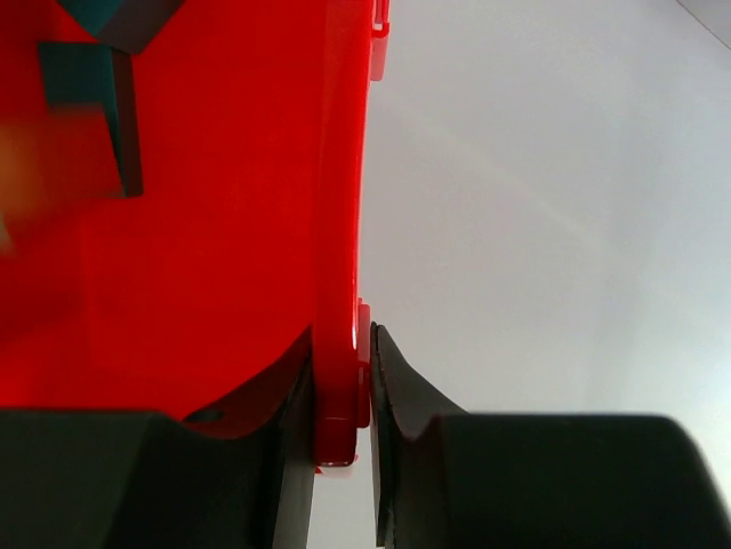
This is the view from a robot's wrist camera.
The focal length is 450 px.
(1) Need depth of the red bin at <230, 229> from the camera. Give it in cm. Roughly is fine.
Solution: The depth is 18 cm.
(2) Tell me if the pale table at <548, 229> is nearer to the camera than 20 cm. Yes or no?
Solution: no
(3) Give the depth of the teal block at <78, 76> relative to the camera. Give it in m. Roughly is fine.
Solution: Around 0.15 m.
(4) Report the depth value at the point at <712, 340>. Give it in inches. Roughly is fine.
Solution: It's 22 in away.
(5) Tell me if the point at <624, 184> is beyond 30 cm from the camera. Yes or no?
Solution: yes
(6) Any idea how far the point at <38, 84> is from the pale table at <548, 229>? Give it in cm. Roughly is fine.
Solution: Approximately 47 cm.
